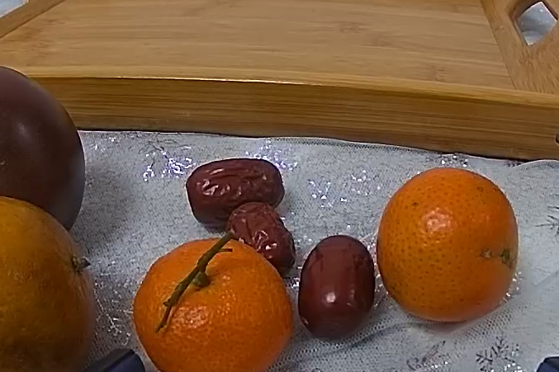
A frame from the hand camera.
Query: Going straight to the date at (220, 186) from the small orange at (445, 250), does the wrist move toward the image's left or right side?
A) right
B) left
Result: B
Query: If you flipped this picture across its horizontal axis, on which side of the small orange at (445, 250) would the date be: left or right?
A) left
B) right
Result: A
